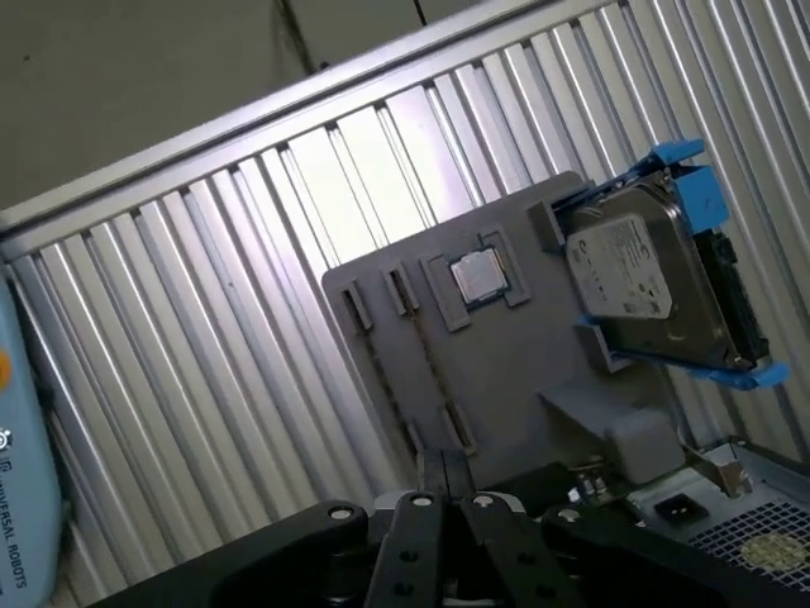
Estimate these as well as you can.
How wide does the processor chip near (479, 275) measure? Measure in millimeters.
32 mm wide.
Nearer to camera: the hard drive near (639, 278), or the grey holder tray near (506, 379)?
The hard drive.
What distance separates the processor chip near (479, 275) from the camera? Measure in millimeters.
354 mm, roughly.
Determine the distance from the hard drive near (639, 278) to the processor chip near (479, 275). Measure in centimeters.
11.2 cm
